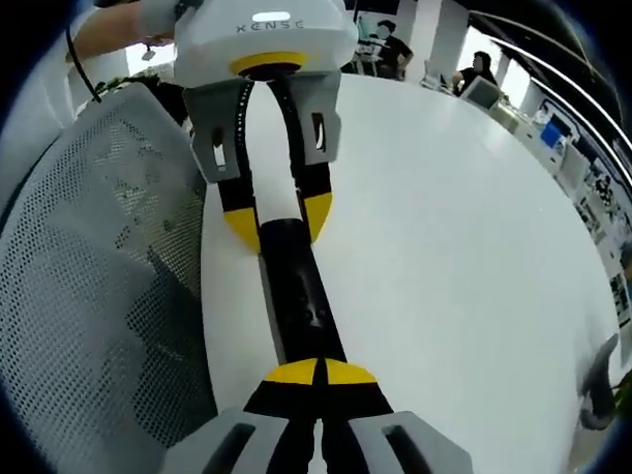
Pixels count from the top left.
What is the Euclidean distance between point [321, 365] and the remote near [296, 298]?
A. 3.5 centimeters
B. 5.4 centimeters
B
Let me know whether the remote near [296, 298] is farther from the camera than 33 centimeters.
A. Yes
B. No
B
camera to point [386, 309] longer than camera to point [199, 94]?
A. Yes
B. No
A
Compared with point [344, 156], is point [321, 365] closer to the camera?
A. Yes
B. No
A
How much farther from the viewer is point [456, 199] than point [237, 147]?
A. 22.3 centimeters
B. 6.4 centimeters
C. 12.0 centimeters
C
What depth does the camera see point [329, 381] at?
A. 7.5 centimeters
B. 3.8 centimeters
A
